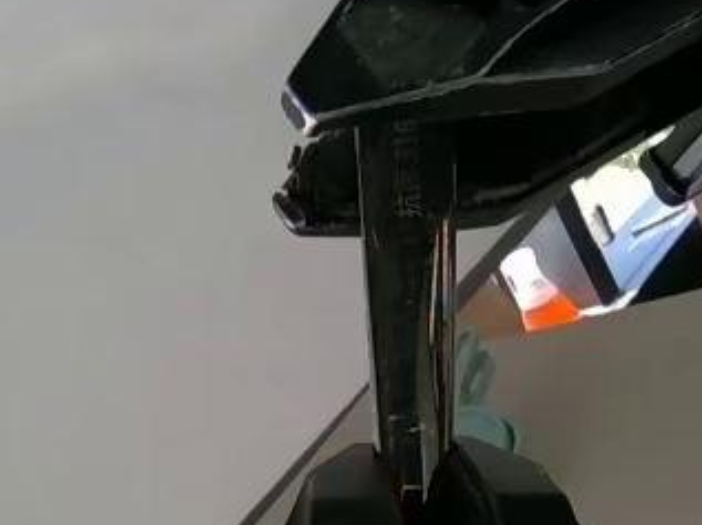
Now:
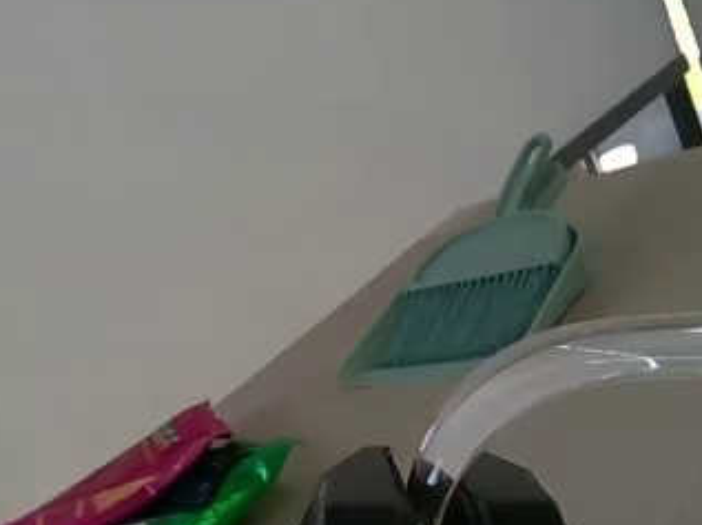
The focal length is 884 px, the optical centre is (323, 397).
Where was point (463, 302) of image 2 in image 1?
hidden
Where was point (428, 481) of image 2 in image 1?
on the gripper
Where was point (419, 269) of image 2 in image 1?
hidden
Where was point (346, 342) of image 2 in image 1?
hidden
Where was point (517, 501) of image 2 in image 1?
on the gripper
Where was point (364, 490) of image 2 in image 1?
on the gripper
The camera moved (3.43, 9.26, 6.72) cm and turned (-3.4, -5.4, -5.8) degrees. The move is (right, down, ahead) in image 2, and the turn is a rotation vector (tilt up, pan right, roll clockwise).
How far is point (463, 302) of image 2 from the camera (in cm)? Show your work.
Same point in image 1: hidden, so can't triangulate
Estimated depth: about 50.3 cm
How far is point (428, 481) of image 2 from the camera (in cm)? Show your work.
Same point in image 1: it moves with the camera, so can't triangulate
Estimated depth: about 8.7 cm
